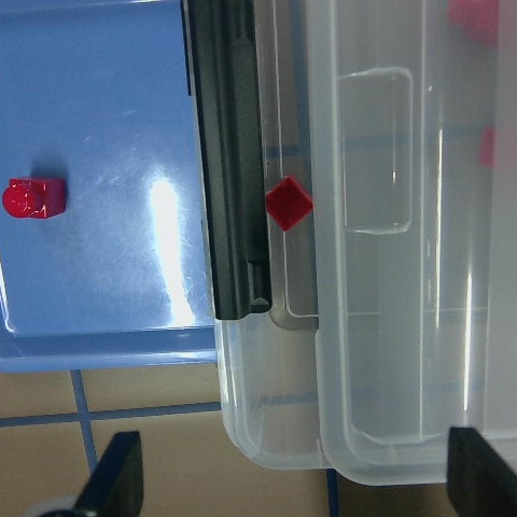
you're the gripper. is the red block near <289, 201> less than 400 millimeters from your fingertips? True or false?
true
